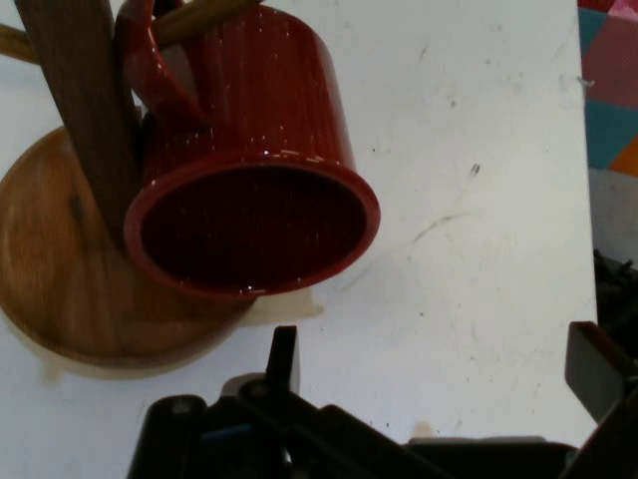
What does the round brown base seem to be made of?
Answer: It seems to be made of wood.
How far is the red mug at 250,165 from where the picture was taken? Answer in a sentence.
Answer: The distance between the lens and the red mug at 250,165 is 19.5 cm.
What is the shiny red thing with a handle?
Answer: It is a mug.
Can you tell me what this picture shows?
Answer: A red mug hangs from a wooden stand with a round base on a scuffed white surface, with black gripper parts along the bottom of the view.
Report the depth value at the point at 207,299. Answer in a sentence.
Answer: Relative to the camera, the point at 207,299 sits at a depth of 29.6 cm.
